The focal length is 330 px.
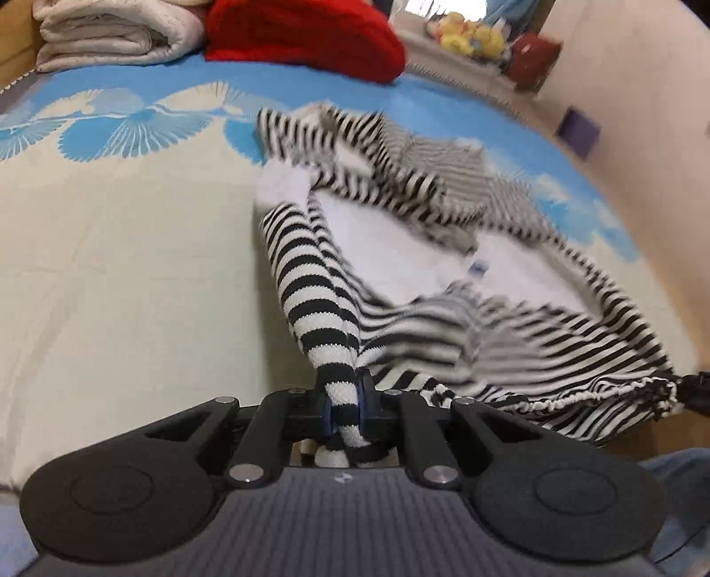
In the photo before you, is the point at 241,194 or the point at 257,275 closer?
the point at 257,275

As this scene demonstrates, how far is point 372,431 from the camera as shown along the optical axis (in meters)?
0.096

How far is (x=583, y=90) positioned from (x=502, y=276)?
165.3 centimetres

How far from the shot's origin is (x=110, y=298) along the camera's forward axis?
0.770ft

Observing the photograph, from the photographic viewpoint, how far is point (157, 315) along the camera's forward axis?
24.2 cm

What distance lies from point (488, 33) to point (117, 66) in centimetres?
160.3

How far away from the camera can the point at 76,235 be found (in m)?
0.257

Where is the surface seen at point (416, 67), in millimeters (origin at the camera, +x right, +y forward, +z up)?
(307, 1186, 1024)

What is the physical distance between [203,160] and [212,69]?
0.483 m

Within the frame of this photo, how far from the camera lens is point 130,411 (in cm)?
19.0

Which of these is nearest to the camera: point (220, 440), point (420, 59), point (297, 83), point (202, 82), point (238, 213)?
point (220, 440)

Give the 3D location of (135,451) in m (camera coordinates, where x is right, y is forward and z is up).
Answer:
(-0.048, 0.058, -0.035)

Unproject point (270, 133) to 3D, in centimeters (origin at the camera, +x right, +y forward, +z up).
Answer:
(-10.8, 41.8, 23.2)

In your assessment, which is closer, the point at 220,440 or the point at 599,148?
the point at 220,440

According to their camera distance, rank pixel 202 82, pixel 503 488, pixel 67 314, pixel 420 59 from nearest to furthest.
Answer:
pixel 503 488 < pixel 67 314 < pixel 202 82 < pixel 420 59

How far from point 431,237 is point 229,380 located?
278mm

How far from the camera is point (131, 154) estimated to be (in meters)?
0.353

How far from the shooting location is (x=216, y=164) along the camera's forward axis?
1.254ft

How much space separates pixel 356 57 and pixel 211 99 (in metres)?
0.485

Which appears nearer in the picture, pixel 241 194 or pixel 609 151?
pixel 241 194

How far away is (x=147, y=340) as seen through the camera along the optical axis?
226mm

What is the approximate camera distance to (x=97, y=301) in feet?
0.749

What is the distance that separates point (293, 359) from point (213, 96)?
55.0 centimetres
